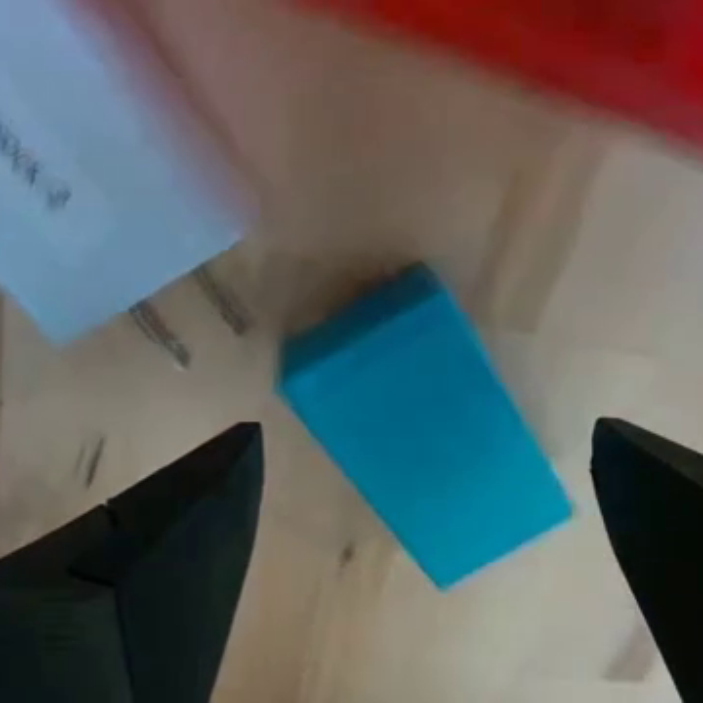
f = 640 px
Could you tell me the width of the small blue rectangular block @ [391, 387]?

My estimate is 3.4 cm.

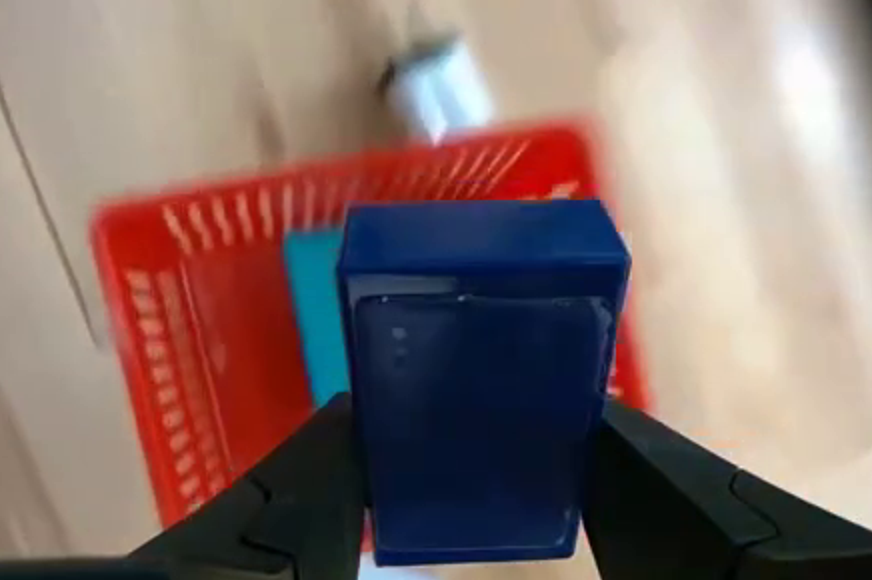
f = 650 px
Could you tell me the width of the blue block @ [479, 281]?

My estimate is 3.3 cm.

